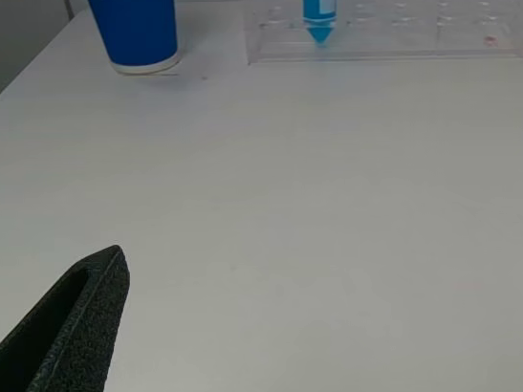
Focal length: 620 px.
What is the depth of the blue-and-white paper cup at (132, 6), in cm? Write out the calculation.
True size: about 6.6 cm
Edge pixels: (91, 9), (174, 3)
Apparent size = sqrt((174 - 91)^2 + (9 - 3)^2) = 83 px
Depth = focal length * true size / apparent size = 620 * 6.6 / 83 = 49.3 cm
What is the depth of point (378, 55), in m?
0.535
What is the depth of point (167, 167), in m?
0.402
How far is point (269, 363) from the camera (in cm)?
27.3
